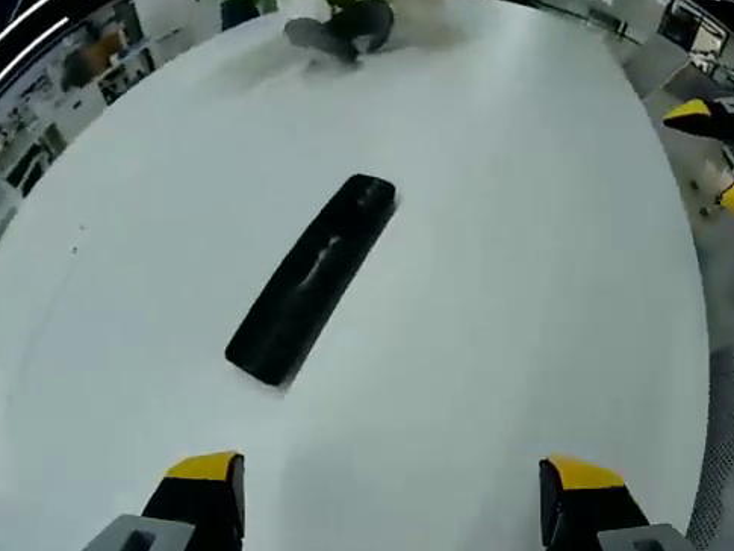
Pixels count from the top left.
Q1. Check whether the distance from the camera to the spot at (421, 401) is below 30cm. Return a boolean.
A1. True

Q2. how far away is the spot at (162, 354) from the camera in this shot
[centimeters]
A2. Roughly 17.8cm

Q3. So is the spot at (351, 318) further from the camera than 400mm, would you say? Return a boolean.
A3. False

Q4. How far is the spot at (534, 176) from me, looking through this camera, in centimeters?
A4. Roughly 23.3cm

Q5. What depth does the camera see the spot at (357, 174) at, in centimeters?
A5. Roughly 22.4cm

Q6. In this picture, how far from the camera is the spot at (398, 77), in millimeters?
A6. Roughly 341mm

